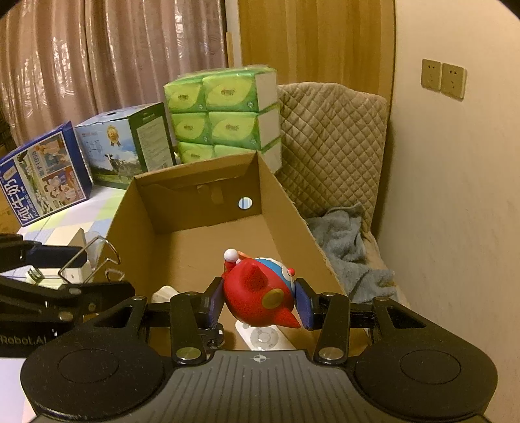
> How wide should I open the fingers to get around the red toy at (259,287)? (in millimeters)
roughly 37mm
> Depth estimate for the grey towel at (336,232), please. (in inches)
Roughly 29in from the viewpoint.
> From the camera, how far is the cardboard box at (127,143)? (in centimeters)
It's 47cm away.
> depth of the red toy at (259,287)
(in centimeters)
Roughly 12cm from the viewpoint.
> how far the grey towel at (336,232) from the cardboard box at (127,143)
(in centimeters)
I get 64cm.
